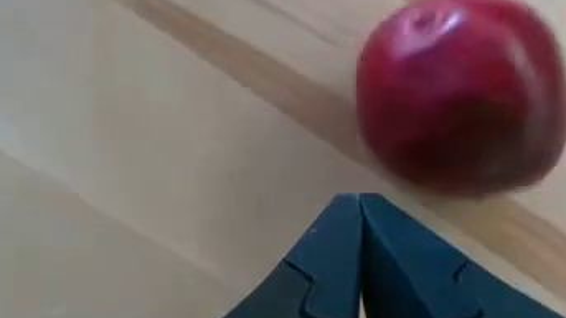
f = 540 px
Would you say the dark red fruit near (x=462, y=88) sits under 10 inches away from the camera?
Yes.
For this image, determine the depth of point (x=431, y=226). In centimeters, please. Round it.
15 centimeters.
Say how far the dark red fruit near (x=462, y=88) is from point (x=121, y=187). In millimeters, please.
84 millimeters.
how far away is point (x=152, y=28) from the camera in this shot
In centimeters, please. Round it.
13 centimeters.
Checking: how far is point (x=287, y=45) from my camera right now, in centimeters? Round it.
14 centimeters.
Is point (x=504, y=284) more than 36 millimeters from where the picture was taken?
Yes.
